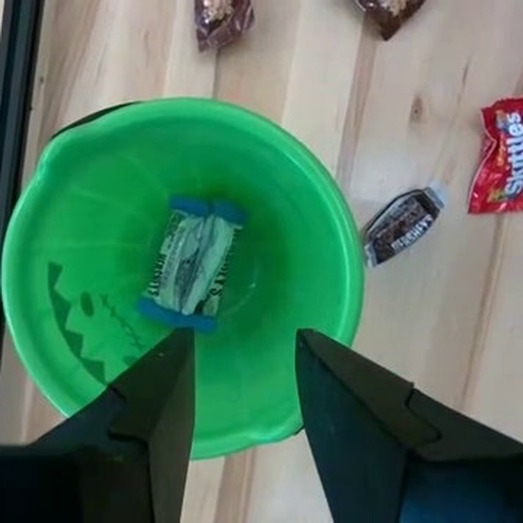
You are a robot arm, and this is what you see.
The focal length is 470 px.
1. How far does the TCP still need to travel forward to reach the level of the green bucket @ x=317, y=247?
Around 133 millimeters.
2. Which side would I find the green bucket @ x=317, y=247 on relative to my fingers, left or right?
Right.
